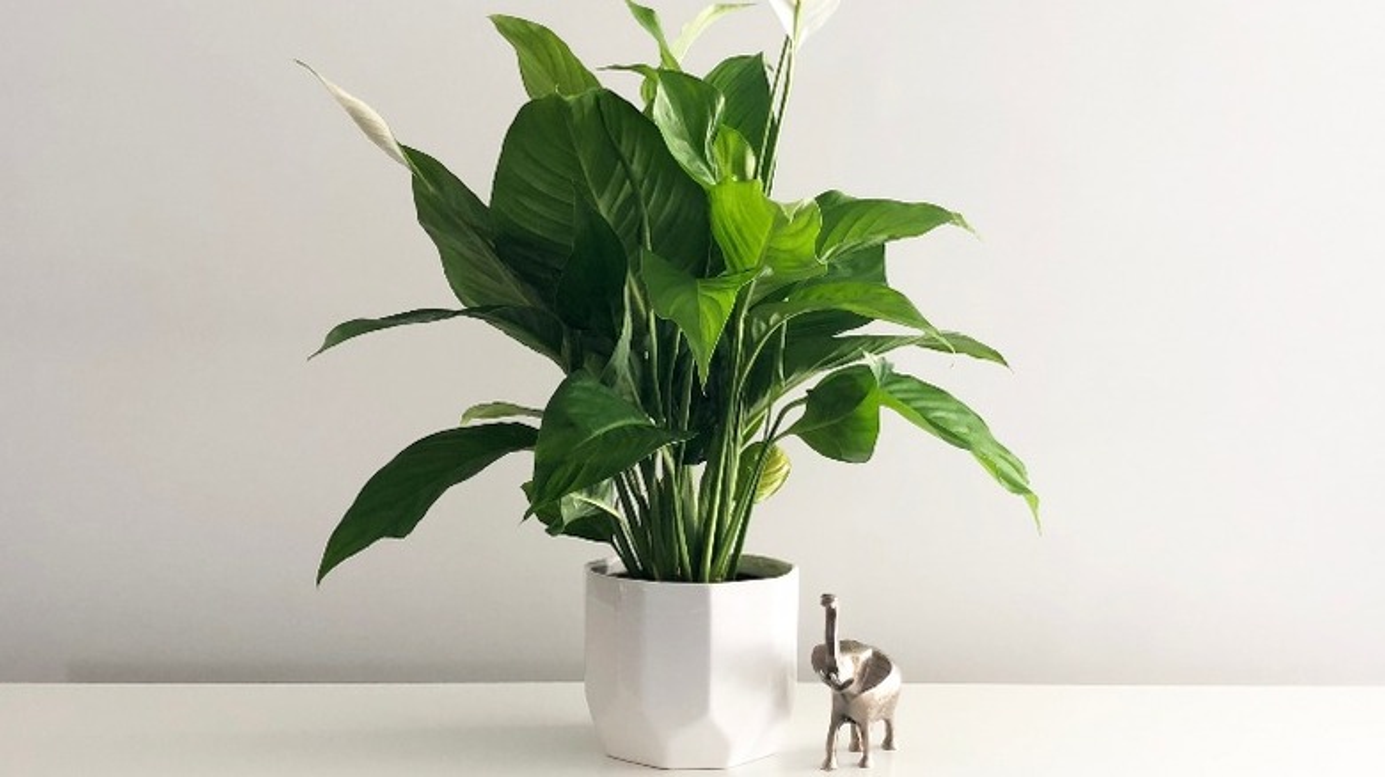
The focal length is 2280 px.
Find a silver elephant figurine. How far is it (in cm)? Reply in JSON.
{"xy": [856, 689], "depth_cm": 161.9}
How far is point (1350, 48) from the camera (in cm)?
196.6
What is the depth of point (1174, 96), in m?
1.96
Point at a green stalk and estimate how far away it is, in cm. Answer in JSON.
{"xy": [783, 100], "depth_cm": 155.4}
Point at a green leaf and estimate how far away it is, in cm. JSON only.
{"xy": [496, 316], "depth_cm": 159.9}
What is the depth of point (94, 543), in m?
1.94
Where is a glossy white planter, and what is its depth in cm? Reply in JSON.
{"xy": [691, 664], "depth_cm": 159.1}
